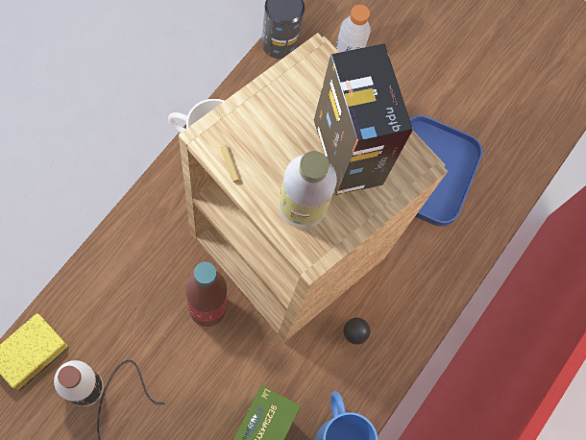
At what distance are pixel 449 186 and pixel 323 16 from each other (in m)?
0.388

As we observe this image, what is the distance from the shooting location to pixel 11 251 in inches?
83.23

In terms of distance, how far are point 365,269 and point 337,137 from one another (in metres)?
0.422

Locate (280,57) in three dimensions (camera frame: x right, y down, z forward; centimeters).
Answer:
(-2.3, -28.7, 144.2)

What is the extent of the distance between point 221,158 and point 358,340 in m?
0.450

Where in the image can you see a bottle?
(306, 189)

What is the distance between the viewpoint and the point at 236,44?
7.739 feet

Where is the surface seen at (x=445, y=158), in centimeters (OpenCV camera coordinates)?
(26.4, -10.7, 141.8)

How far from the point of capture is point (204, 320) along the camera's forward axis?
1.244 metres

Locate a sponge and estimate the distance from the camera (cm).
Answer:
[27,352], 121.7 cm

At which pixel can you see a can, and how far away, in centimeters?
(281, 23), 134.1 centimeters

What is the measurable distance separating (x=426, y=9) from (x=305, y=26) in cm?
22.9

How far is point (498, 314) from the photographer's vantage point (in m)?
1.944

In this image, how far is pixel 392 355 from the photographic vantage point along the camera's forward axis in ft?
4.281

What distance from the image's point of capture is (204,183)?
3.690ft

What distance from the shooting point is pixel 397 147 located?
2.803 ft

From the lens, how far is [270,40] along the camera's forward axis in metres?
1.403
